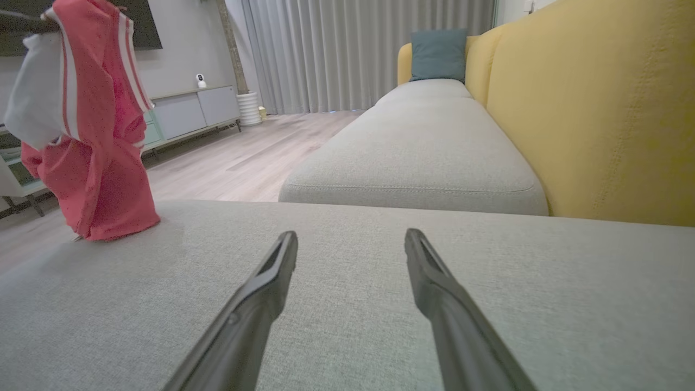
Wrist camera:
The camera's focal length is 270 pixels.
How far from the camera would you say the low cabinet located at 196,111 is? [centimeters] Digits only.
246.6
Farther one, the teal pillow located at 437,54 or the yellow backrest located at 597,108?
teal pillow
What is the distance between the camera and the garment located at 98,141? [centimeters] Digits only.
30.6
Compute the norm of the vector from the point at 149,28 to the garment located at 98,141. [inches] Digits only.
112.3
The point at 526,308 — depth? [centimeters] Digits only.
19.4
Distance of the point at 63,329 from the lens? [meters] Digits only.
0.229
